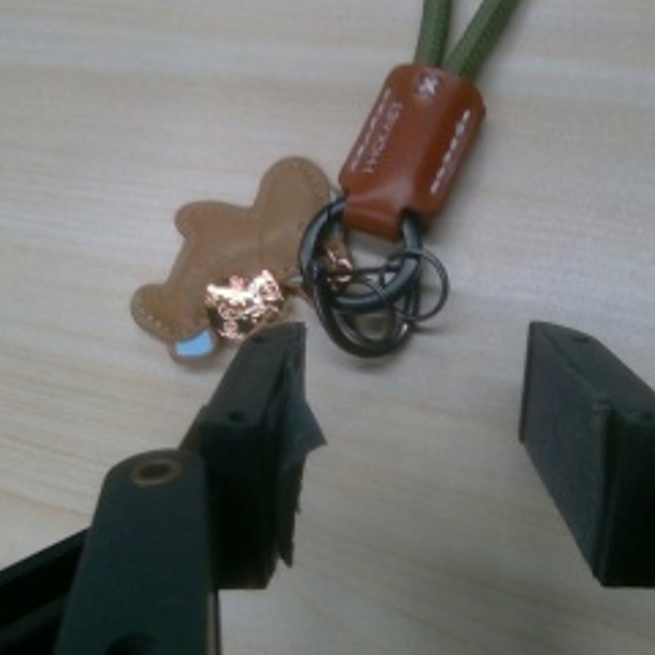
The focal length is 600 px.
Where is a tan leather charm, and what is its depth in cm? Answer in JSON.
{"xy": [413, 143], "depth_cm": 13.4}
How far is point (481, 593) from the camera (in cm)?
12.2
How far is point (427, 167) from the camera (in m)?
0.134
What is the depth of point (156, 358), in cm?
14.5
